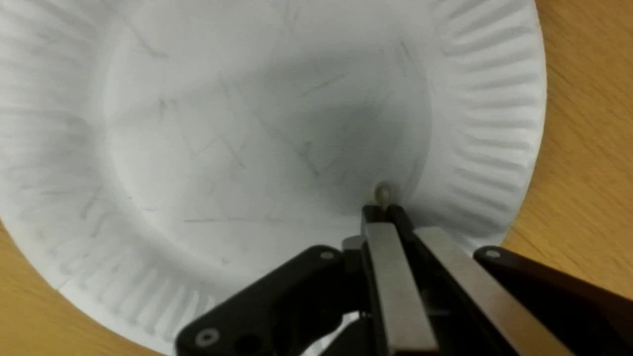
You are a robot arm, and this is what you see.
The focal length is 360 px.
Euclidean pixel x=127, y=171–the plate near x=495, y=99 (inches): 6
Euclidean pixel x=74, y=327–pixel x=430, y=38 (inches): 9
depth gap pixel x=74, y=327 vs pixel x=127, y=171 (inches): 1
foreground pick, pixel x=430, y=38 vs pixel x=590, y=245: pixel x=430, y=38
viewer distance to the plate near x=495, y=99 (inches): 6
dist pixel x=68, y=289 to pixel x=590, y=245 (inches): 10
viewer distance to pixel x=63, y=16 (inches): 6
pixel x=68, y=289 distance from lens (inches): 6
